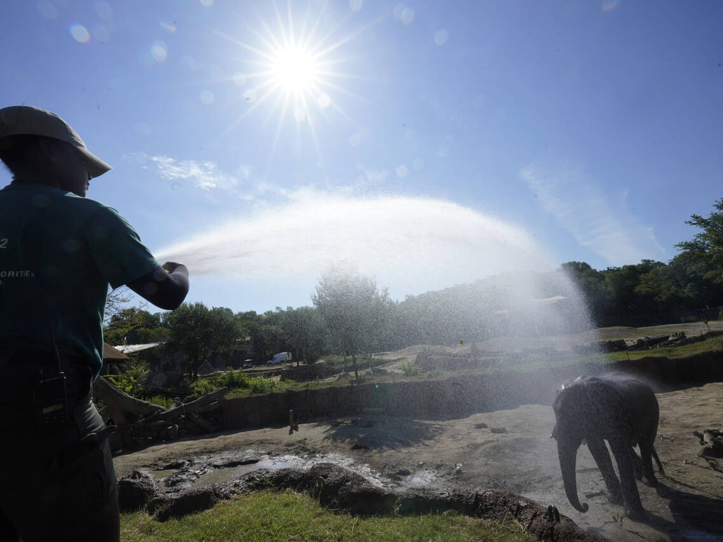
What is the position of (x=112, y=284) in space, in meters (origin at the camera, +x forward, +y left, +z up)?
(1.60, 1.01, -0.06)

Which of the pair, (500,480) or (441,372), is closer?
(500,480)

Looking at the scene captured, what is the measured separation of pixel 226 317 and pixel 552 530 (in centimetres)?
4905

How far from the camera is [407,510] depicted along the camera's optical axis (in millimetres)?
4909

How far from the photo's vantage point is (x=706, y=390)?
1519cm

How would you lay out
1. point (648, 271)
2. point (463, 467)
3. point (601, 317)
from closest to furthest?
point (463, 467), point (601, 317), point (648, 271)

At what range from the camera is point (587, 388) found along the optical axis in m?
5.85

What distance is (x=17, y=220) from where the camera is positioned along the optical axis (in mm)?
1541

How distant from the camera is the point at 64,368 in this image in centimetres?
142

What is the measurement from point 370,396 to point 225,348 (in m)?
36.0

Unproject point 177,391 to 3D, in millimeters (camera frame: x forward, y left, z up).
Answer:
(21341, 9972, -6564)

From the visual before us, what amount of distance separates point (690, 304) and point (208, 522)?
71.0m

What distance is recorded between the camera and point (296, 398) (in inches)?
687

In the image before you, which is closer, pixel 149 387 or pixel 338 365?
pixel 149 387

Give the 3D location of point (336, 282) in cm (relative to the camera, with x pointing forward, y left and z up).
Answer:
(2264, 143, -67)

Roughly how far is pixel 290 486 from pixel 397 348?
169 feet

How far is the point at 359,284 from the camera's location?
895 inches

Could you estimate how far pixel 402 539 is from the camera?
4.16 meters

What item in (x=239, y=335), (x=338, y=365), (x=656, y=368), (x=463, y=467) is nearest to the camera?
(x=463, y=467)

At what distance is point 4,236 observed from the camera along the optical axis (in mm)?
1529

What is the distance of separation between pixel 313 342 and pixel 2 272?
1570 inches

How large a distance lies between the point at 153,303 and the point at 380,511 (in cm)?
448
